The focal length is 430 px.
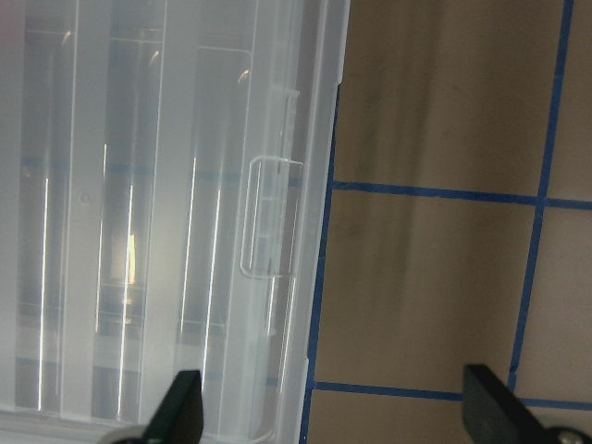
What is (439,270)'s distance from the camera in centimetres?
48.5

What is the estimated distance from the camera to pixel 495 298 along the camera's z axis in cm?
48.8

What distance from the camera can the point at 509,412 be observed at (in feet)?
0.376

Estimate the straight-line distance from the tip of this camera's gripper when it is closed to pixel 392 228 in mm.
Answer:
337

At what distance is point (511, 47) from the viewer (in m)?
0.452

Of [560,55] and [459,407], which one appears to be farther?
[459,407]

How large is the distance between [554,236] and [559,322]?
101 millimetres

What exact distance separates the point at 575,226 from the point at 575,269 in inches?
1.95

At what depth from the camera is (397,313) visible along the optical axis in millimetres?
493

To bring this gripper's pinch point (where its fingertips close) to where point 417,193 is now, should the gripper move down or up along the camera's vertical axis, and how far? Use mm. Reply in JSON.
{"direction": "up", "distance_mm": 89}

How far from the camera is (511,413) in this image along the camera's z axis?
114 mm

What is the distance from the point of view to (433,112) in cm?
46.2

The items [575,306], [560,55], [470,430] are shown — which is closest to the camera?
[470,430]

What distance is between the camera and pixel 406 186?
1.553 ft

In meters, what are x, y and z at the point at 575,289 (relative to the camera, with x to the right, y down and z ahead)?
(0.314, 0.076, 0.485)

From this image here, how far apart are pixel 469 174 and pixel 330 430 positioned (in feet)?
1.111

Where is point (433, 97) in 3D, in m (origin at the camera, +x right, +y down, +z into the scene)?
(0.145, -0.133, 0.460)

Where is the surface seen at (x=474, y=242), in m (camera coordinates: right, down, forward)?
(0.198, 0.023, 0.480)

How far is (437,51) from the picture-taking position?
1.488ft

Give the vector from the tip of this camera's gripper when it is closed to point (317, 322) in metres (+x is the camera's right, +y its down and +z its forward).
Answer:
(0.011, 0.058, 0.335)

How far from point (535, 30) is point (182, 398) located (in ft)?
1.636

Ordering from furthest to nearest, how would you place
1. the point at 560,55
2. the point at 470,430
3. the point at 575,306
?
the point at 575,306
the point at 560,55
the point at 470,430

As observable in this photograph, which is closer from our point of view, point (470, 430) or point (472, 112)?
point (470, 430)

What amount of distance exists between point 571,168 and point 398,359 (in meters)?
0.285

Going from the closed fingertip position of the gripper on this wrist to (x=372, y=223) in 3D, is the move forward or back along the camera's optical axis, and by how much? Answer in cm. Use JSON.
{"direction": "forward", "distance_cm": 31.9}

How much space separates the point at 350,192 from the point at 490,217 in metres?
0.158

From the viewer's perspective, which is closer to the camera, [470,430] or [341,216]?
[470,430]
